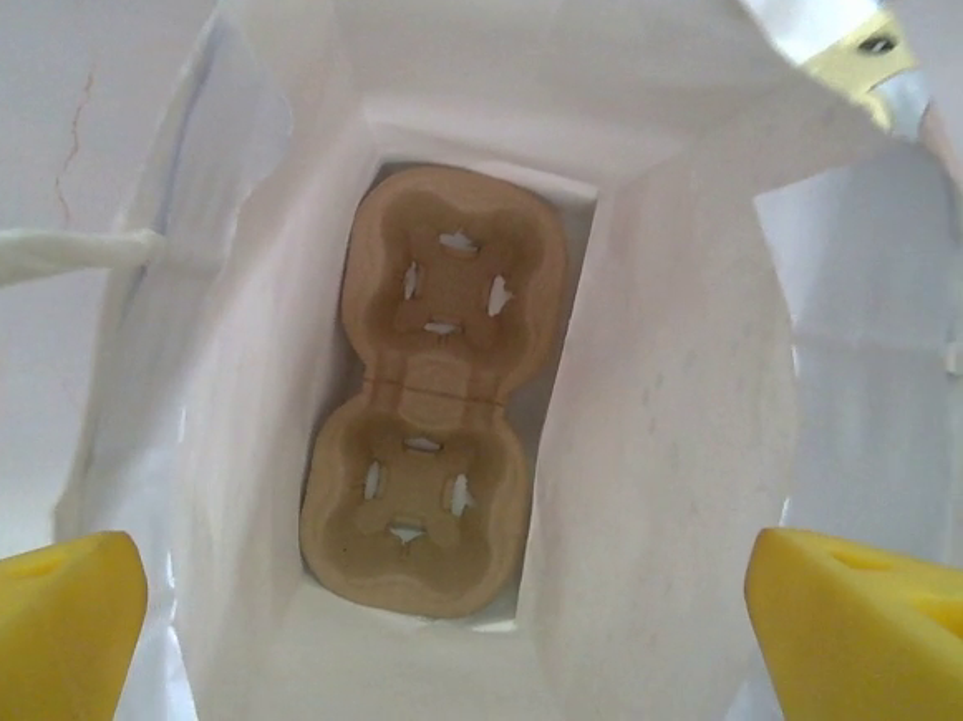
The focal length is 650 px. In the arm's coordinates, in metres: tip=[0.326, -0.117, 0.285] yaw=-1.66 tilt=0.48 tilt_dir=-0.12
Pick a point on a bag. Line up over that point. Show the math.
Bag: pixel (682, 425)
Going straight down, the gripper lands at: (435, 406)
Gap right in the image ≈ 0.077 m
Gap up in the image ≈ 0.005 m (measured parallel to the ground, though from here the point appears below the landing spot)
Image right, in the arm's axes = (cos(yaw), sin(yaw)) = (cos(-1.66), sin(-1.66)) = (-0.089, -0.996)
Image up, in the arm's axes = (-sin(yaw), cos(yaw)) = (0.996, -0.089)
Move = gap right · image right + gap up · image up = 0.077 · (-0.089, -0.996) + 0.005 · (0.996, -0.089) = (-0.002, -0.077) m
Target = tip + move = (0.326, -0.117) + (-0.002, -0.077) = (0.324, -0.194) m
Distance to move = √((-0.002)² + (-0.077)²) = 0.077 m
Lined up before the move (within 0.02 m)? 0.077 ≥ 0.02, so no
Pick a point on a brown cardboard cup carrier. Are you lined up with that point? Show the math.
Brown cardboard cup carrier: pixel (425, 425)
Going straight down, the gripper lands at: (435, 406)
Gap right in the image ≈ -0.005 m
Gap up in the image ≈ -0.009 m
Image right, in the arm's axes = (cos(yaw), sin(yaw)) = (cos(-1.66), sin(-1.66)) = (-0.089, -0.996)
Image up, in the arm's axes = (-sin(yaw), cos(yaw)) = (0.996, -0.089)
Move = gap right · image right + gap up · image up = -0.005 · (-0.089, -0.996) + (-0.009) · (0.996, -0.089) = (-0.009, 0.006) m
Target = tip + move = (0.326, -0.117) + (-0.009, 0.006) = (0.317, -0.111) m
Distance to move = √((-0.009)² + 0.006²) = 0.011 m
Lined up (within 0.02 m)? 0.011 < 0.02, so yes
